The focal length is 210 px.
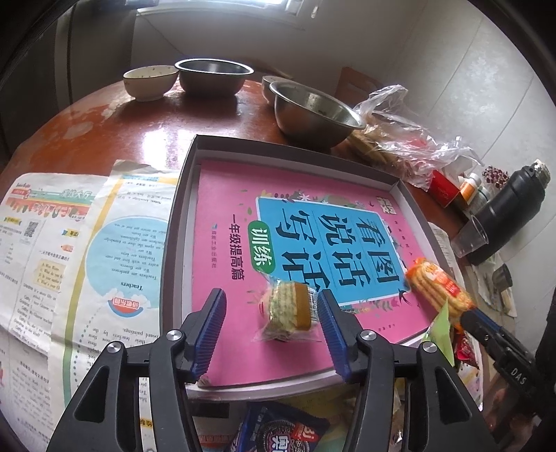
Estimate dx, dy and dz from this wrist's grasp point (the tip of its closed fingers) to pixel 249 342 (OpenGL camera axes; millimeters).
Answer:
(-16, -35, -1)

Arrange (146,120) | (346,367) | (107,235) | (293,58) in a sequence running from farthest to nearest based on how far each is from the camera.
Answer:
1. (293,58)
2. (146,120)
3. (107,235)
4. (346,367)

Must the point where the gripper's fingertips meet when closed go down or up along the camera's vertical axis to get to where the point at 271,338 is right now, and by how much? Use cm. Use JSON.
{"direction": "down", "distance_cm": 3.4}

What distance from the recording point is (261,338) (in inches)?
5.32

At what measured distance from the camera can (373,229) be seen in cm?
24.1

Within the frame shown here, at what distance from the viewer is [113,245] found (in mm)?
144

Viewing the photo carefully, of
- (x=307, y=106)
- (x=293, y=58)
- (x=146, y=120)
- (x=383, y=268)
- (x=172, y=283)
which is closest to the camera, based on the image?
(x=172, y=283)

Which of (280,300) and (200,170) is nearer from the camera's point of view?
(280,300)

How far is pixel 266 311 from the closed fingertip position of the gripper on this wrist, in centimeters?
1.4

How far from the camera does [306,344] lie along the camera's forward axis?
142 mm

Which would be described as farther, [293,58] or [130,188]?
[293,58]

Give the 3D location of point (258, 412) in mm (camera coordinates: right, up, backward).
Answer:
(-9, -103, -96)

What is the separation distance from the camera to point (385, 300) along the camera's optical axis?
0.611ft

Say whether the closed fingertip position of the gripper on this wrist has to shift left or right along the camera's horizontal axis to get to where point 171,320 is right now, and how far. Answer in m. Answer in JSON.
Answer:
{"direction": "left", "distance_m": 0.060}

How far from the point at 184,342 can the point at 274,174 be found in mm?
203

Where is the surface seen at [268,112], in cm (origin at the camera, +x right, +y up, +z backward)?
(-1.0, 24.9, -37.4)

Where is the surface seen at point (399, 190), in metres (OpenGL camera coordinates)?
(0.199, 0.076, -0.291)

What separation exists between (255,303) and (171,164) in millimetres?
181

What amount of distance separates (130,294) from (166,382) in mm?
107

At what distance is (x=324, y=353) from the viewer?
0.464ft

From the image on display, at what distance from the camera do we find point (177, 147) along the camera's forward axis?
0.237 meters

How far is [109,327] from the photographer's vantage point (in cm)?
11.0

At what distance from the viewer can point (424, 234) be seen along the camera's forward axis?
25.0 centimetres

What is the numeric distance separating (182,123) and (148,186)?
150 millimetres

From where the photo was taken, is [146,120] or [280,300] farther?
[146,120]

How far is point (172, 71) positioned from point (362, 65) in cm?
121.6

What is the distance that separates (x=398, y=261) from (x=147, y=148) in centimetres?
33.7
